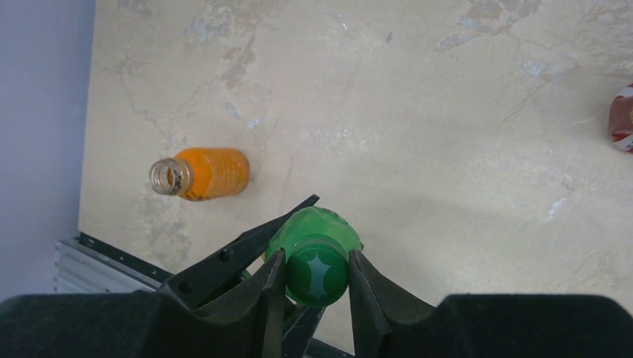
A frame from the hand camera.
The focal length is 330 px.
Left/right direction to push the orange bottle at column 205, row 174 to the green bottle at column 317, row 238: right.
If the robot picked up the orange bottle at column 205, row 174, it would carry it to the green cap at column 317, row 257 by moving it to the right in the frame.
Camera depth of the green cap at column 317, row 257 relative to the orange bottle at column 205, row 174: closer.
The answer for where the green bottle at column 317, row 238 is vertically in the image relative to the orange bottle at column 205, row 174 is down.
Vertical direction in the photo, the green cap at column 317, row 257 to the orange bottle at column 205, row 174: up.
